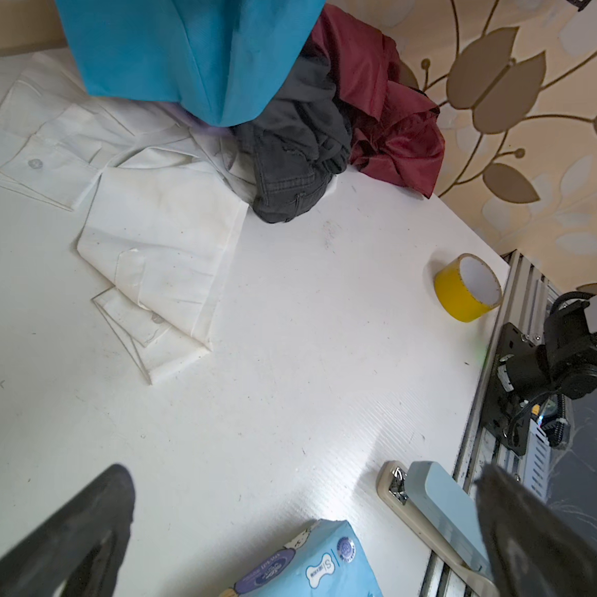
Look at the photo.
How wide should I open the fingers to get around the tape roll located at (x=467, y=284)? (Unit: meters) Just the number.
0.098
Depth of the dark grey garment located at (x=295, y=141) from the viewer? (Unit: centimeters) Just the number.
43.8
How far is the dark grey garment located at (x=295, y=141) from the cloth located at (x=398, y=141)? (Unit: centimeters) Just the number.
23.9
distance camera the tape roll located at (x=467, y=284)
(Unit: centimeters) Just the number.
50.7
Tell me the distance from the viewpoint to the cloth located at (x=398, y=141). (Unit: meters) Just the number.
0.592
